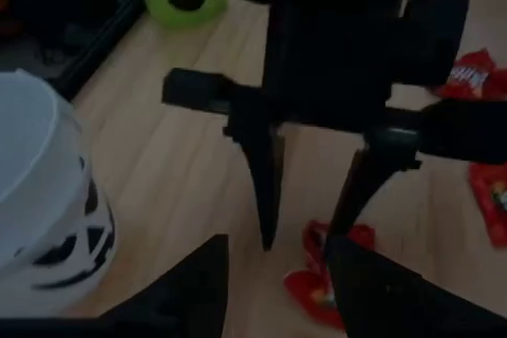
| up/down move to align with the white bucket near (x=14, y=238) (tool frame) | 2.7 cm down |
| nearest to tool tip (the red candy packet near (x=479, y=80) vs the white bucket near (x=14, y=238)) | The white bucket |
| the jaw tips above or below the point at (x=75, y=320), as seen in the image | Above |
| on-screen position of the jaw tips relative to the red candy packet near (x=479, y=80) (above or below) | Below |
